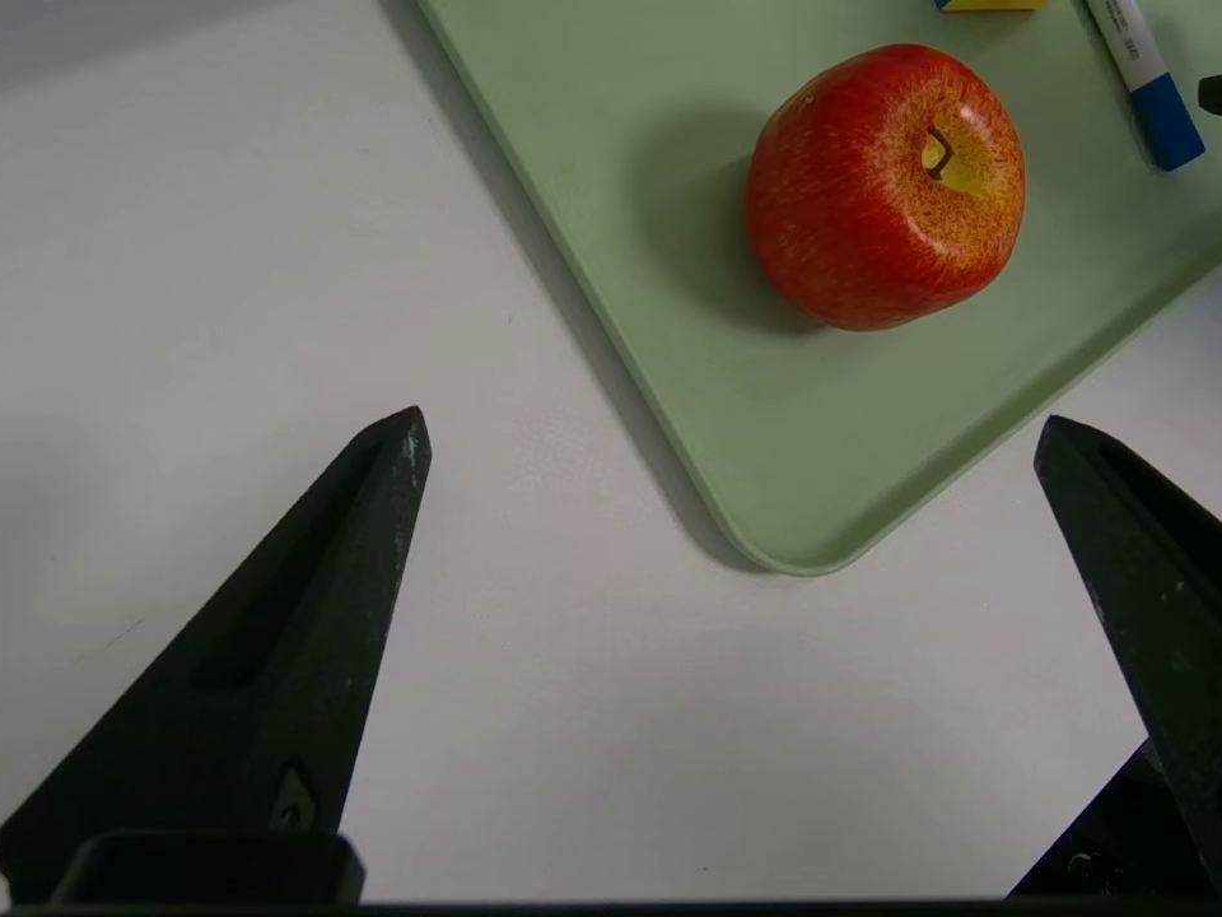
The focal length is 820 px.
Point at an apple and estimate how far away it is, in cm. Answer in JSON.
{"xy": [886, 184], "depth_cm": 21.2}
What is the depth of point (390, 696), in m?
0.220
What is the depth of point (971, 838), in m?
0.287
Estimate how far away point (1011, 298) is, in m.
0.315
